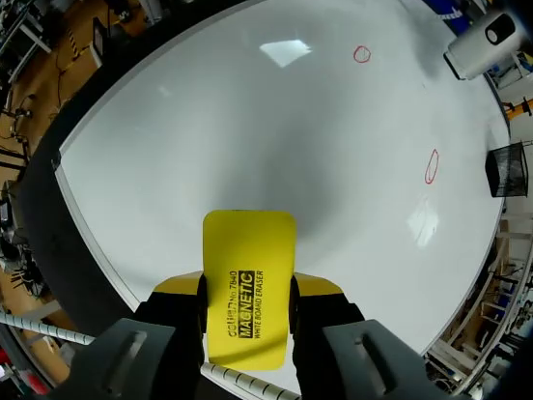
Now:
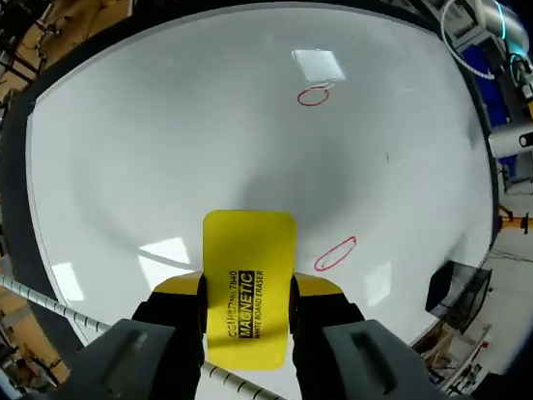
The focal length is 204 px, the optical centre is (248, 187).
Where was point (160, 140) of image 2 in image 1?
[273, 120]
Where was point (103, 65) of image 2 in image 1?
[148, 76]
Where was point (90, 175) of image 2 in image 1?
[197, 188]
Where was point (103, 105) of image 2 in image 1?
[177, 111]
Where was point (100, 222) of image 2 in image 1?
hidden
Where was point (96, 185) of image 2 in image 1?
[212, 196]
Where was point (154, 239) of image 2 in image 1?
[309, 218]
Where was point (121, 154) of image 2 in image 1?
[232, 148]
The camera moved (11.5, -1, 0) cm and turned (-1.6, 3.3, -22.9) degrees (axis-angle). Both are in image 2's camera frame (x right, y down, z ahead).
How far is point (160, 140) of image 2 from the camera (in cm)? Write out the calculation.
Same point in image 1: (273, 120)
Lens distortion: too large to triangulate
Estimated depth ≈ 17.2 cm
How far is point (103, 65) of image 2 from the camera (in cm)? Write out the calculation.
Same point in image 1: (148, 76)
Lens distortion: too large to triangulate
Estimated depth ≈ 16.9 cm
